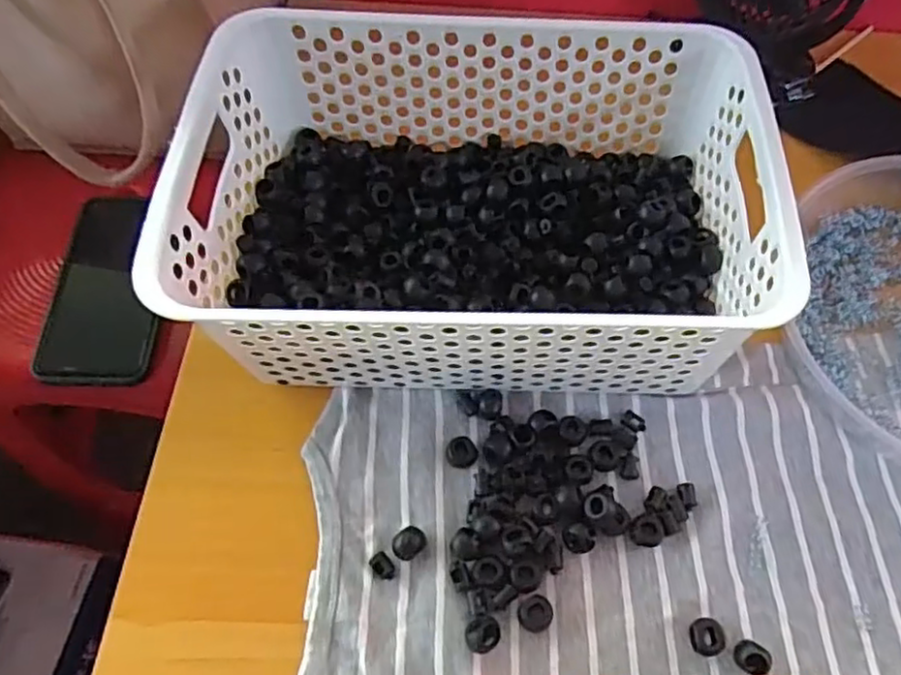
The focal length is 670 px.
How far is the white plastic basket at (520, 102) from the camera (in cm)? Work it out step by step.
Edges: (133, 259), (810, 271)
Physical span ~ 39.5 cm
Apparent span = sqrt((810 - 133)**2 + (271 - 259)**2) = 677 px
Depth = focal length * physical span / apparent span = 670 * 39.5 / 677 = 39.1 cm
